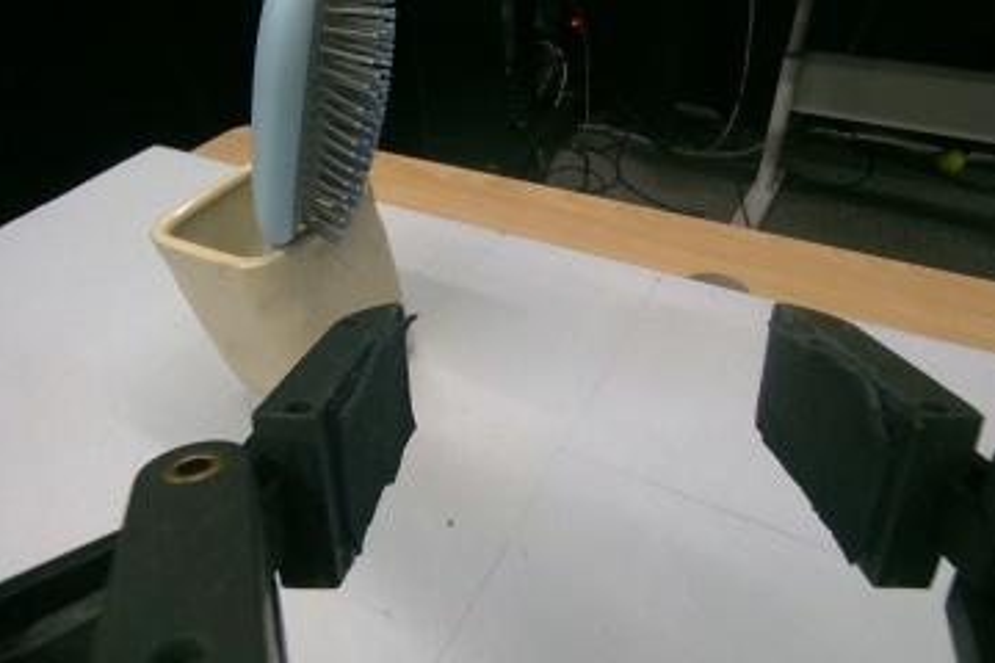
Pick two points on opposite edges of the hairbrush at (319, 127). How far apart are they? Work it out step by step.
Real size ≈ 4.2 cm
Edges: (252, 127), (380, 127)
Size in pixels = 380 - 252 = 128 px
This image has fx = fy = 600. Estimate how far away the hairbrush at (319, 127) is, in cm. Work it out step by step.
Depth = focal length · real size / size in pixels = 600 · 4.2 / 128 = 19.7 cm
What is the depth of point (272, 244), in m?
0.245
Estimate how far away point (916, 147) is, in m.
1.737
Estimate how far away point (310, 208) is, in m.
0.236
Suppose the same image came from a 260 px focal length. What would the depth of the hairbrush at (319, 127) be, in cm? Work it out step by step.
Depth = focal length · real size / size in pixels = 260 · 4.2 / 128 = 8.5 cm
